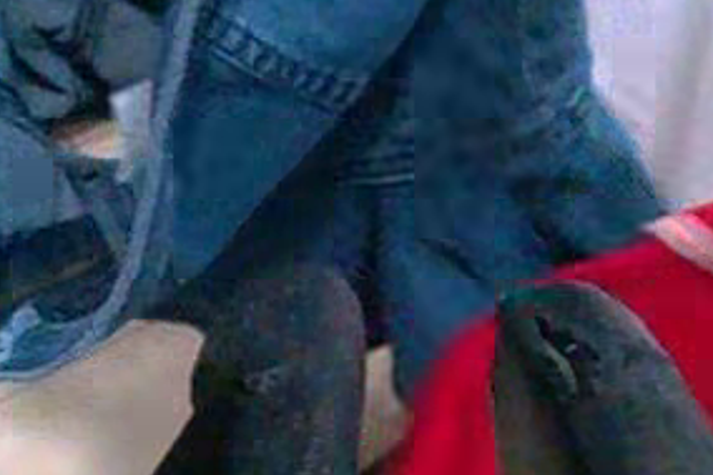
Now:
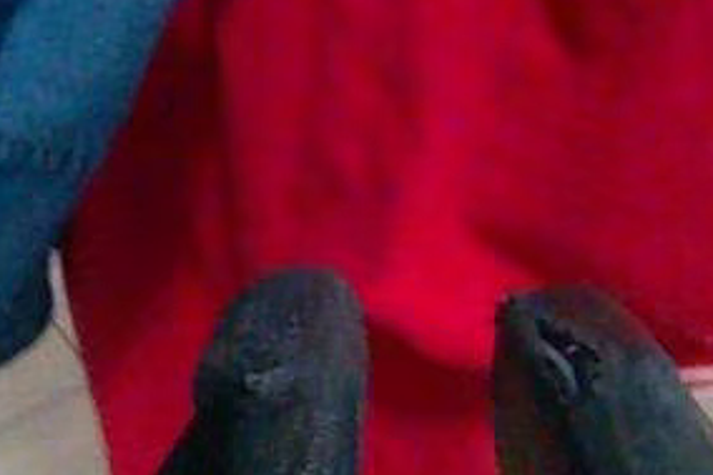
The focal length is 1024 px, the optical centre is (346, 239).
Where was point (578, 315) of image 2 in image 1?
on the gripper
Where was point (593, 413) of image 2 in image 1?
on the gripper
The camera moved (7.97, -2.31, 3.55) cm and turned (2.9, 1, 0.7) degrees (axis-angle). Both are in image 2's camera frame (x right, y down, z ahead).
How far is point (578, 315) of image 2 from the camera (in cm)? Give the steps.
Match in image 1: it moves with the camera, so can't triangulate
Depth ≈ 8.2 cm
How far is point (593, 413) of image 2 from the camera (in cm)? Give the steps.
Match in image 1: it moves with the camera, so can't triangulate
Depth ≈ 7.1 cm
